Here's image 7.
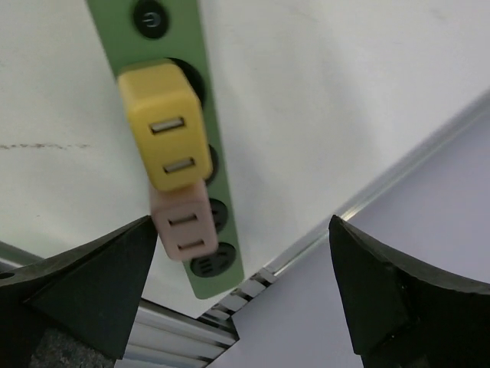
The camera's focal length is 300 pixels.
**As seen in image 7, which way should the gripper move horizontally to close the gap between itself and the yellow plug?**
left

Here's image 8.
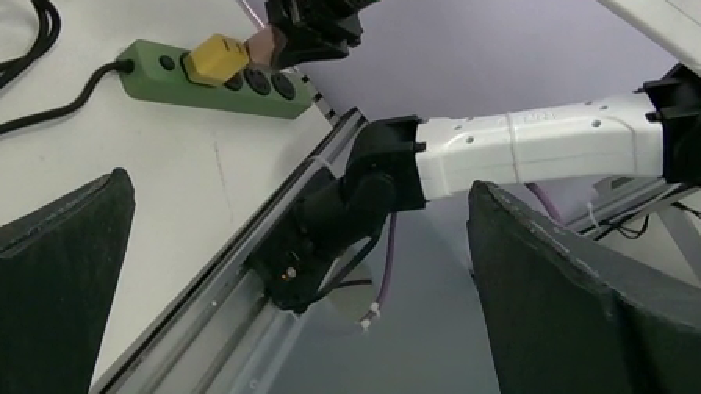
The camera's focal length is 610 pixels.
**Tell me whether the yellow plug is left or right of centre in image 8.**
left

